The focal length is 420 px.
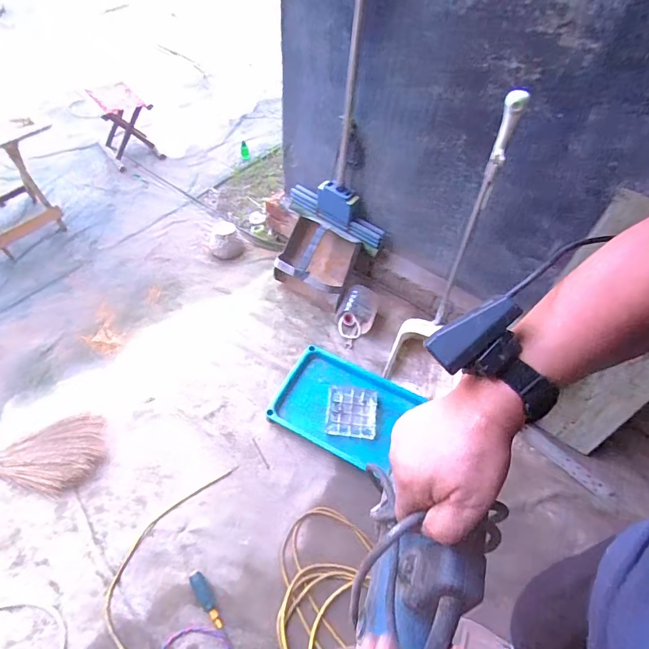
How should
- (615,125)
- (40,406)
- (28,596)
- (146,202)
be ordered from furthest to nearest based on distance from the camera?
(146,202), (40,406), (28,596), (615,125)

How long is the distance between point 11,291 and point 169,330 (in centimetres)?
65.4

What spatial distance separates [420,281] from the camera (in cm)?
137.7

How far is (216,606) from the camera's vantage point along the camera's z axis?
3.127ft

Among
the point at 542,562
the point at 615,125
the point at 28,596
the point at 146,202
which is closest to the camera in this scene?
the point at 615,125

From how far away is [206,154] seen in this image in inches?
86.90

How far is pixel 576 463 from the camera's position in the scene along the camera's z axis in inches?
47.26

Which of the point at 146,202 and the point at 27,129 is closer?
the point at 27,129

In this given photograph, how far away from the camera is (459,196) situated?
1169mm

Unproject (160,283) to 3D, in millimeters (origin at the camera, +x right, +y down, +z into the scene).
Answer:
(-656, -163, 1677)

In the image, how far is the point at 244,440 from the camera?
1.19 meters

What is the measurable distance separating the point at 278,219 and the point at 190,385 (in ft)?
2.36

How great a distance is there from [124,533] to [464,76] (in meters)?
1.35

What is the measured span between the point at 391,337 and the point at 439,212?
1.413 feet

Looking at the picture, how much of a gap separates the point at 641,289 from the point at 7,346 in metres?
1.80

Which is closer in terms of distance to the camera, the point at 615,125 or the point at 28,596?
the point at 615,125

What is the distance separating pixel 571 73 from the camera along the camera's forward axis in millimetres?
807

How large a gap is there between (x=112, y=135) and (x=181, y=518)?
2.01 metres

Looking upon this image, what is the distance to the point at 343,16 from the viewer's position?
1019 mm

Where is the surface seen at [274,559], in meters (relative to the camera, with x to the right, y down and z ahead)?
(-0.124, 0.580, 1.033)

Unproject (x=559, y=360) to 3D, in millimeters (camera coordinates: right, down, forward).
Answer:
(170, 26, 302)

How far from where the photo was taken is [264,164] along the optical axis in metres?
2.17
